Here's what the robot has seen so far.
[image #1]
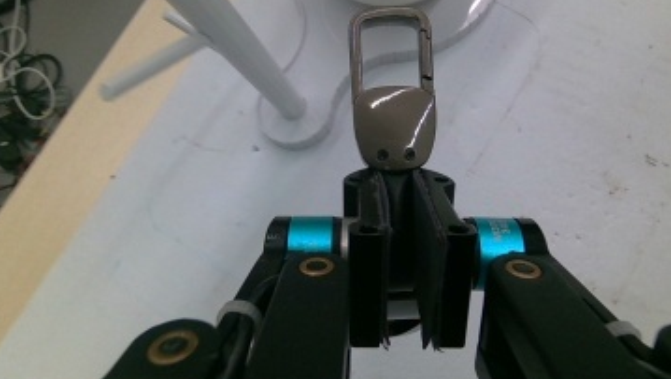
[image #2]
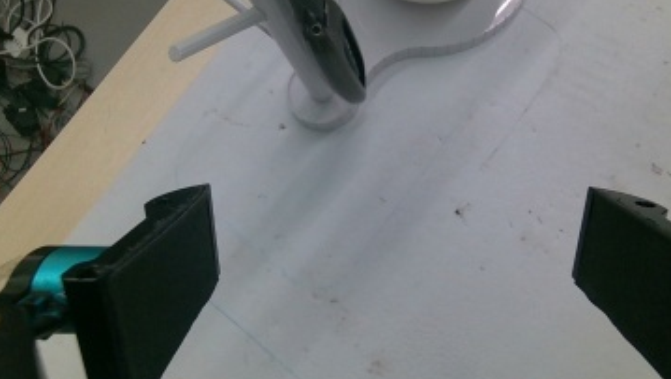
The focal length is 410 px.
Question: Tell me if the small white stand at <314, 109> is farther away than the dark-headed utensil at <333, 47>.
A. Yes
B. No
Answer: A.

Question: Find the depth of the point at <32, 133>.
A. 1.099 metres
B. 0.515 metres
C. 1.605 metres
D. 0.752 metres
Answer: A.

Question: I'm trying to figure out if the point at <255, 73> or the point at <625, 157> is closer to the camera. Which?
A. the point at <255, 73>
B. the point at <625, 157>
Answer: B.

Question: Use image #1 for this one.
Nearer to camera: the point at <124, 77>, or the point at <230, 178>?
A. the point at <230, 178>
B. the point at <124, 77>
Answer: B.

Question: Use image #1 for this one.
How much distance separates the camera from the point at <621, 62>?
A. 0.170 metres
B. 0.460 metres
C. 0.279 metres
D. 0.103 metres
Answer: C.

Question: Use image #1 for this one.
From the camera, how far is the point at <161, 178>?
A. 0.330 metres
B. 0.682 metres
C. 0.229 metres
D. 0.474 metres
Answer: A.

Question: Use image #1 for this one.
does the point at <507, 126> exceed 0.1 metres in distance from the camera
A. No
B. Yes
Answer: B.

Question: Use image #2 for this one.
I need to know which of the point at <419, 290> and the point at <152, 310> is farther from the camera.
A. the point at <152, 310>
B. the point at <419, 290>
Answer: B.

